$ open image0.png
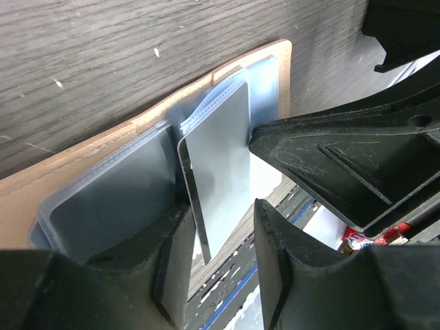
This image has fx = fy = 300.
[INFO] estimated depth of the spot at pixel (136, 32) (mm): 94
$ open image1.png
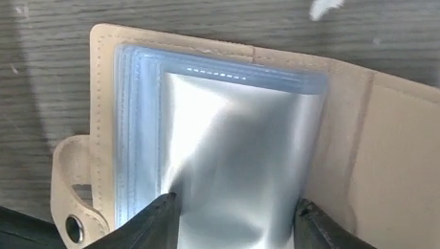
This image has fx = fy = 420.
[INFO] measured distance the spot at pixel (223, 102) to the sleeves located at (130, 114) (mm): 37
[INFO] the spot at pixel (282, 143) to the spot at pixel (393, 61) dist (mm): 45
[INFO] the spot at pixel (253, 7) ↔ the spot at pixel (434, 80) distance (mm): 61
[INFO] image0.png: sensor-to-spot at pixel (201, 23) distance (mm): 112
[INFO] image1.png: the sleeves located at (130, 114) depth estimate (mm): 157
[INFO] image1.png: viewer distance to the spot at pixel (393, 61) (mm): 129
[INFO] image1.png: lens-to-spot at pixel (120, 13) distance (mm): 146
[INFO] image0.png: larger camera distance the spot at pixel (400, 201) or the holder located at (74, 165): spot at pixel (400, 201)
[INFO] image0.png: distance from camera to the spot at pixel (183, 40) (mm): 109
